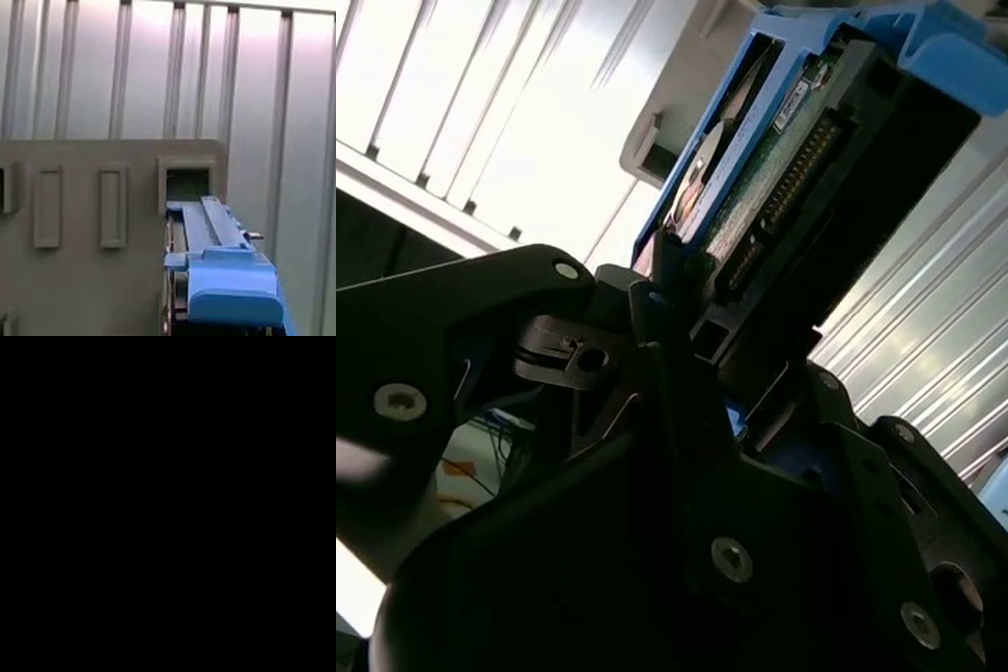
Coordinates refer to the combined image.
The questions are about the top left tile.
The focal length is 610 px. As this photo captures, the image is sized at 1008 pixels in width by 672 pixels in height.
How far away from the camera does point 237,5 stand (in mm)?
434

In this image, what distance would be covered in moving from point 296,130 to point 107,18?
161 millimetres

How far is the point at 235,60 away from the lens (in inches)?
17.22

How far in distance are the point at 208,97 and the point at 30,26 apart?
141 mm

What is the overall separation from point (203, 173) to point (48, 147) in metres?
0.115

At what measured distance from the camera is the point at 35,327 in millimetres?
444

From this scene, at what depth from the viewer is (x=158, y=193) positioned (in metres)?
0.436

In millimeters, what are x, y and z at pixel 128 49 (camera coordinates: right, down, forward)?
(-28, -87, 438)

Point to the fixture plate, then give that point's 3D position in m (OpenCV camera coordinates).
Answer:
[55,275], at (-0.080, 0.076, 0.441)

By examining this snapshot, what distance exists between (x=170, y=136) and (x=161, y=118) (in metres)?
0.015

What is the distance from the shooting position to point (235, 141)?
441mm

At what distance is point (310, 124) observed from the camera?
17.31 inches

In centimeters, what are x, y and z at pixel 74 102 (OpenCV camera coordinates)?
(-6.8, -4.8, 44.1)

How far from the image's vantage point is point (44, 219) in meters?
0.432

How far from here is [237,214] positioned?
44.4 cm
